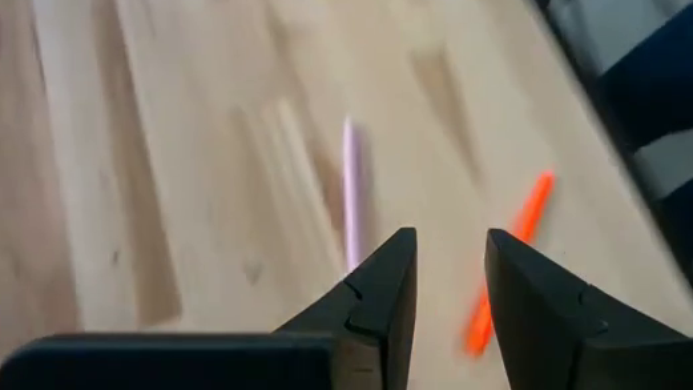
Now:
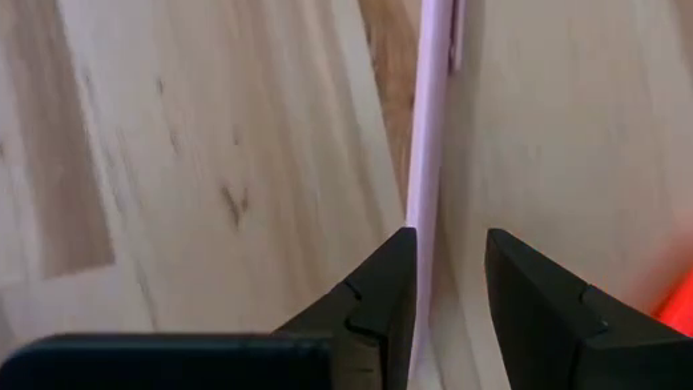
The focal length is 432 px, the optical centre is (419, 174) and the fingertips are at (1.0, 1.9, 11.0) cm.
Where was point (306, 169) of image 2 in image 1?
[291, 252]
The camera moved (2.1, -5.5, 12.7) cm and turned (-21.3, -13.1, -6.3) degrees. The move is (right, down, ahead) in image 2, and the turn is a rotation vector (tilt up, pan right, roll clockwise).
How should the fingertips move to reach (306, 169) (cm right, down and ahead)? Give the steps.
Same point in image 1: (291, 252)
Lens distortion: small
Corrected for the turn = (291, 252) rotated by (21.3, 13.1, 6.3) degrees = (395, 80)
Shift in x = 395 - 306 = 89 px
Pixels from centre = 395 - 419 = -24 px
Depth = (focal length * move right - pixels from centre * move ahead) / shift = (432 * 2.1 - (-24) * 12.7) / 89 = (907.2 - (-304.8)) / 89 = 1212 / 89 = 13.6 cm
Right of the camera = (x - centre x) * depth / focal length = (306 - 419) * 13.6 / 432 = -3.6 cm
Down from the camera = (y - centre y) * depth / focal length = (169 - 174) * 13.6 / 432 = -0.2 cm
From the fingertips = (right, down, depth) - fingertips = (-3.6, -0.2, 13.6) - (1.0, 1.9, 11.0) = (-4.6, -2.1, 2.6) cm
Between the fingers? no
